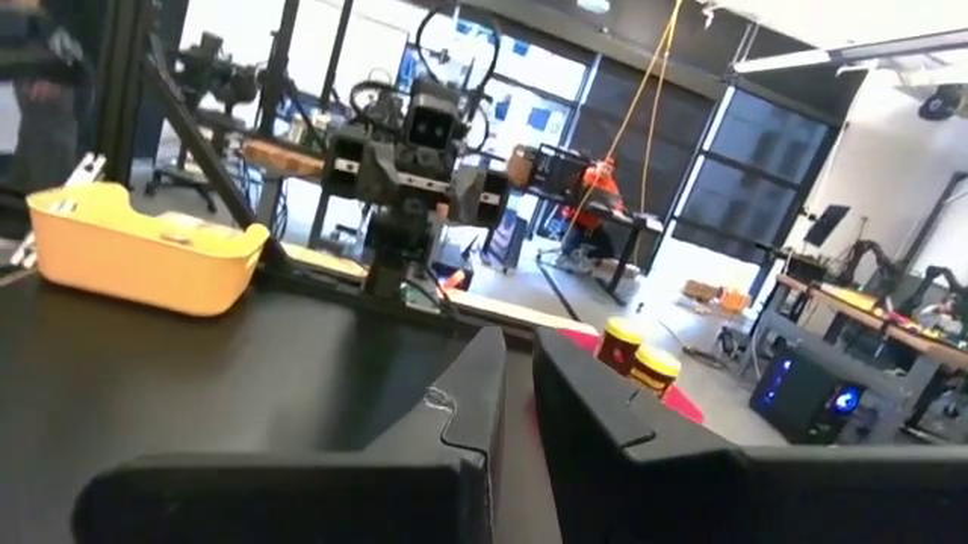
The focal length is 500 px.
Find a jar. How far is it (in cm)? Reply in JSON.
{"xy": [657, 369], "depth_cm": 53.2}
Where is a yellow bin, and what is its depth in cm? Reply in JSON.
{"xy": [156, 262], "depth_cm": 48.2}
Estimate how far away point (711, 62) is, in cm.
465.7
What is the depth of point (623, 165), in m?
4.939
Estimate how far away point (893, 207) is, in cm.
414.9
